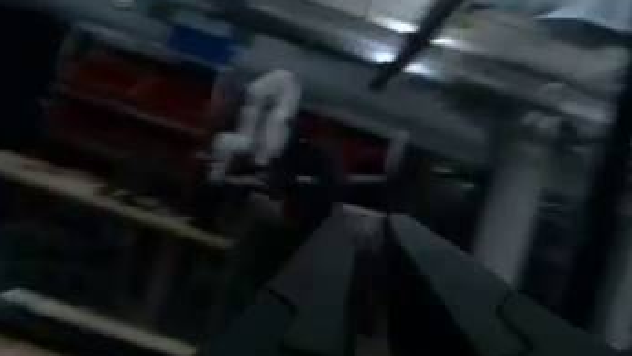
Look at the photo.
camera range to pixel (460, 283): 77 mm
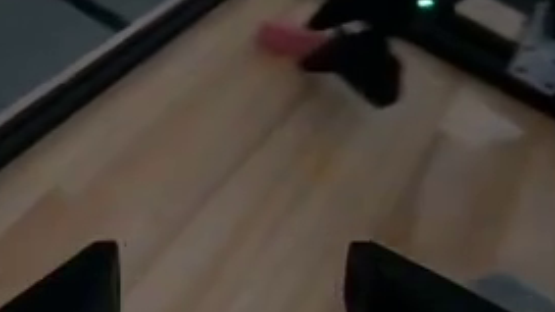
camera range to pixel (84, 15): 1956 mm
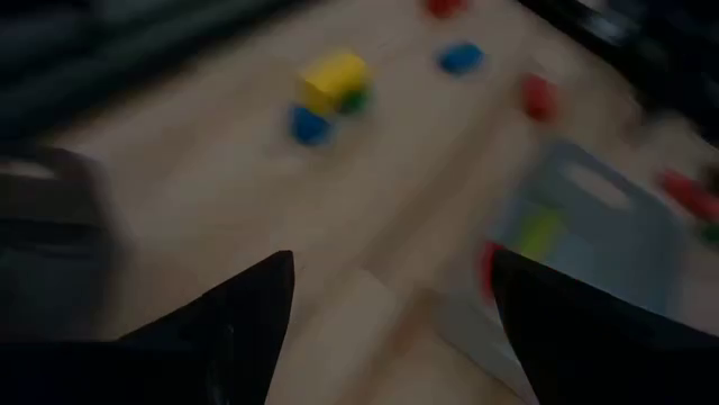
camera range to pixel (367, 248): 309 mm
